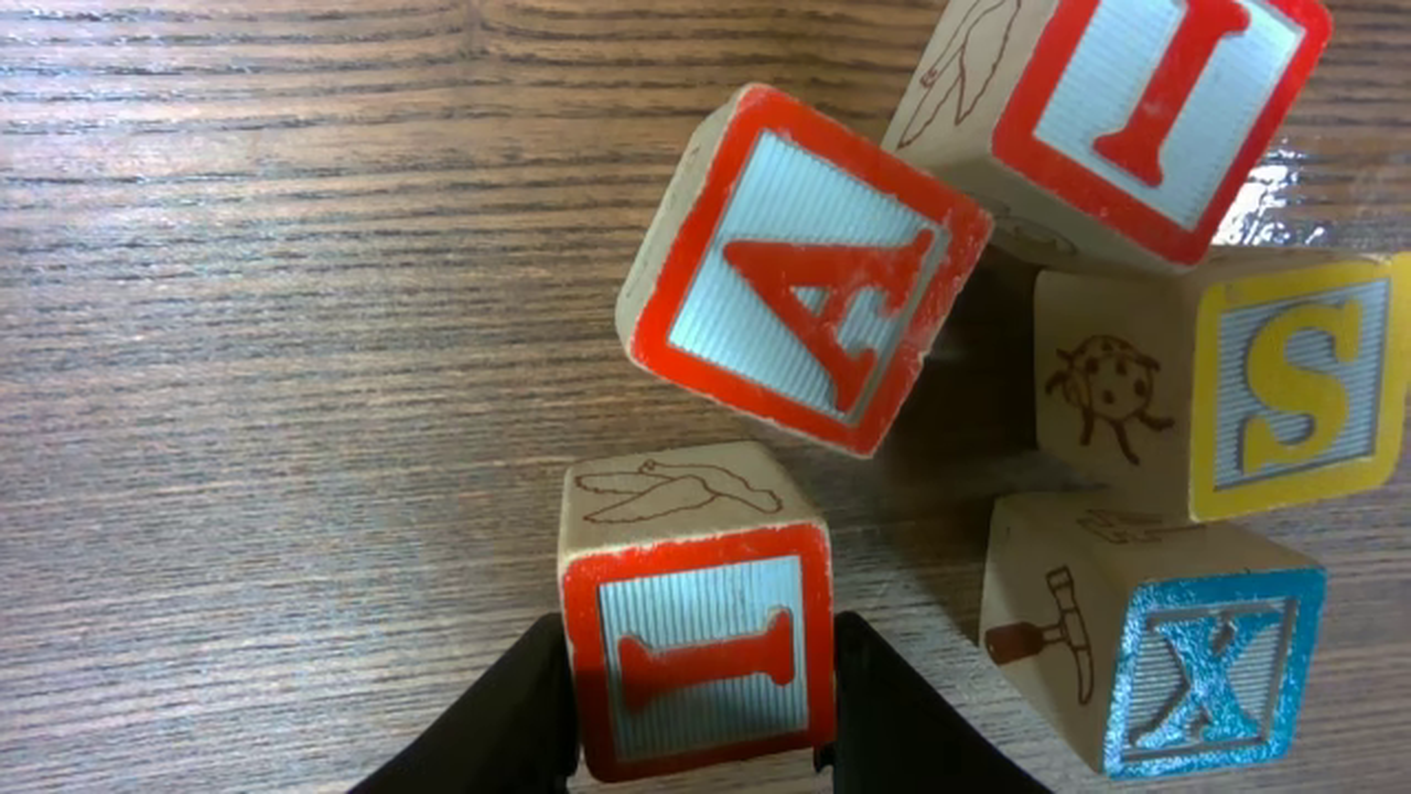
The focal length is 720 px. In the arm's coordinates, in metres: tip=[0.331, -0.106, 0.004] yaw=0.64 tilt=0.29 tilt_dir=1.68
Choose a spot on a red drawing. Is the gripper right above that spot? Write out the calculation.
Red drawing: at (658, 671)
Going straight down, the gripper lands at: (700, 651)
Gap right in the picture ~ -0.007 m
Gap up in the picture ~ 0.006 m, after correcting for the viewing angle (in raw pixels, the point is below the landing spot)
Picture right, in the arm's axes = (cos(yaw), sin(yaw)) = (cos(0.64), sin(0.64)) = (0.802, 0.597)
Picture up, in the arm's axes = (-sin(yaw), cos(yaw)) = (-0.597, 0.802)
Move = gap right * picture right + gap up * picture up = -0.007 * (0.802, 0.597) + 0.006 * (-0.597, 0.802) = (-0.009, 0.001) m
Target = tip + move = (0.331, -0.106) + (-0.009, 0.001) = (0.322, -0.105) m
Length of the move = sqrt((-0.009)**2 + 0.001**2) = 0.009 m
Lined up (within 0.02 m)? 0.009 < 0.02, so yes
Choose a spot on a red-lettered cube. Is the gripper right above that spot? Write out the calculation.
Red-lettered cube: at (1094, 109)
Going straight down, the gripper lands at: (700, 651)
Gap right in the picture ~ 0.037 m
Gap up in the picture ~ 0.067 m
Picture right, in the arm's axes = (cos(yaw), sin(yaw)) = (cos(0.64), sin(0.64)) = (0.802, 0.597)
Picture up, in the arm's axes = (-sin(yaw), cos(yaw)) = (-0.597, 0.802)
Move = gap right * picture right + gap up * picture up = 0.037 * (0.802, 0.597) + 0.067 * (-0.597, 0.802) = (-0.010, 0.076) m
Target = tip + move = (0.331, -0.106) + (-0.010, 0.076) = (0.321, -0.030) m
Length of the move = sqrt((-0.010)**2 + 0.076**2) = 0.077 m
Lined up (within 0.02 m)? 0.077 >= 0.02, so no
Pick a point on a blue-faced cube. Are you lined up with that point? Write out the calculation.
Blue-faced cube: at (1149, 609)
Going straight down, the gripper lands at: (700, 651)
Gap right in the picture ~ 0.054 m
Gap up in the picture ~ 0.009 m
Picture right, in the arm's axes = (cos(yaw), sin(yaw)) = (cos(0.64), sin(0.64)) = (0.802, 0.597)
Picture up, in the arm's axes = (-sin(yaw), cos(yaw)) = (-0.597, 0.802)
Move = gap right * picture right + gap up * picture up = 0.054 * (0.802, 0.597) + 0.009 * (-0.597, 0.802) = (0.038, 0.039) m
Target = tip + move = (0.331, -0.106) + (0.038, 0.039) = (0.369, -0.067) m
Length of the move = sqrt(0.038**2 + 0.039**2) = 0.054 m
Lined up (within 0.02 m)? 0.054 >= 0.02, so no
